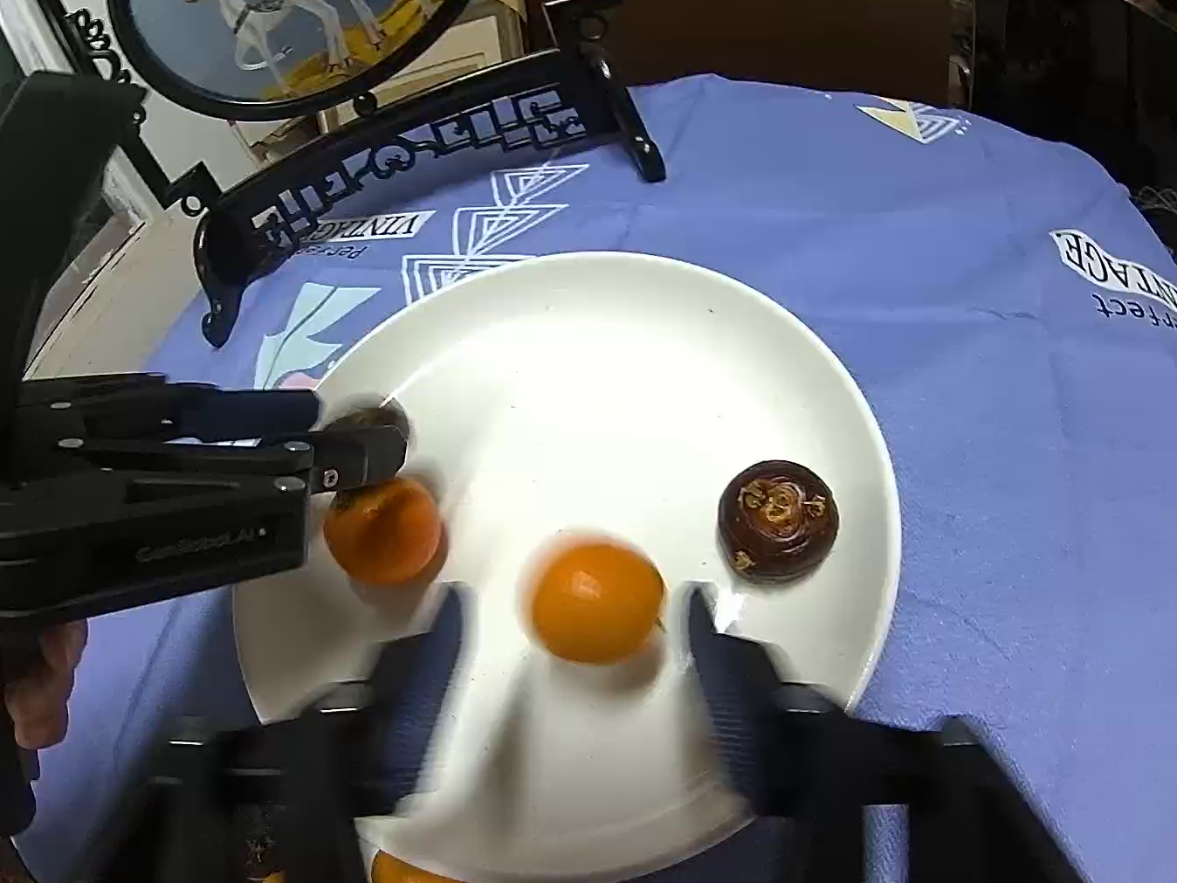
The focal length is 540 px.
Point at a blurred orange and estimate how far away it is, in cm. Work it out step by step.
Pixel: (596, 603)
Endpoints: (535, 587), (657, 617)
Apparent size = √((657 - 535)² + (617 - 587)²) = 126 px
Actual size ≈ 3.3 cm
Depth = focal length × actual size / apparent size = 540 × 3.3 / 126 = 14.1 cm
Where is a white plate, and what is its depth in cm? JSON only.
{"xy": [618, 355], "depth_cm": 23.8}
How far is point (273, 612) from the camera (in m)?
0.190
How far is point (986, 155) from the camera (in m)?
0.278
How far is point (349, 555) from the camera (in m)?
0.182
